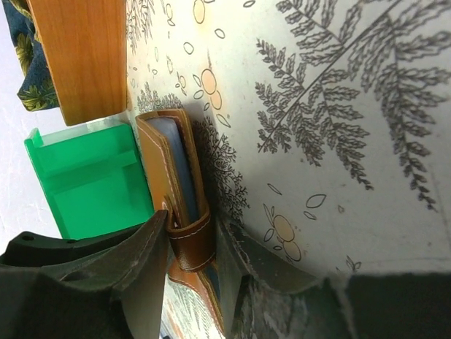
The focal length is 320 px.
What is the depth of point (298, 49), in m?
0.074
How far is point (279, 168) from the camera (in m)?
0.096
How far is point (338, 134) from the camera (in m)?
0.072
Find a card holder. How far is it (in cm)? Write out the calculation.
Position in the image: (190, 234)
Opposite edges: (160, 110), (195, 271)
Apparent span = √((195 − 160)² + (271 − 110)²) = 165 px
Real span ≈ 7.7 cm
Depth = focal length × real span / apparent span = 320 × 7.7 / 165 = 14.9 cm
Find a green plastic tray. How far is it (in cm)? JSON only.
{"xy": [85, 158], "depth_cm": 24.2}
